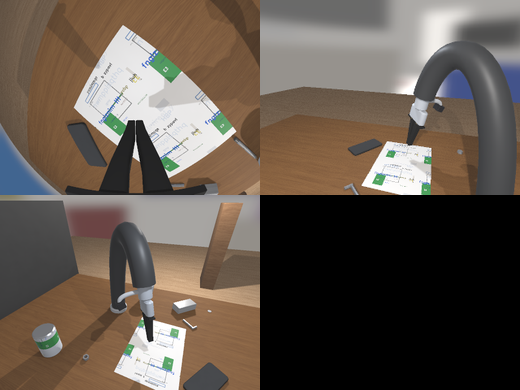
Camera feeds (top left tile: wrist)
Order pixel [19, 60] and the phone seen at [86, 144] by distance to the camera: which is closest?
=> The phone seen at [86, 144]
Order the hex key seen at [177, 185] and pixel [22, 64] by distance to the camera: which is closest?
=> The hex key seen at [177, 185]
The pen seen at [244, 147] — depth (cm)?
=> 17.7 cm
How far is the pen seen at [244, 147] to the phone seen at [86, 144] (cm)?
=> 38.1 cm
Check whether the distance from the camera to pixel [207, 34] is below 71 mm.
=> No
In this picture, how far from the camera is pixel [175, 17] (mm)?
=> 162 mm
